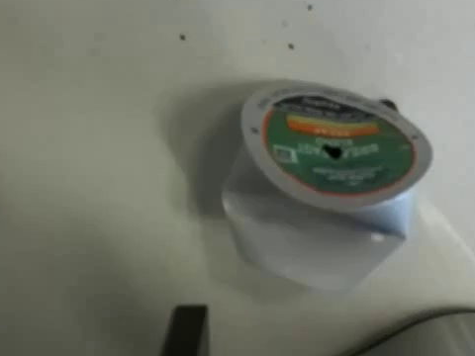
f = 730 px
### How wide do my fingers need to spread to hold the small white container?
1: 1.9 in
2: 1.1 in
1

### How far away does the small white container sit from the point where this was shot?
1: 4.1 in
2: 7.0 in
2

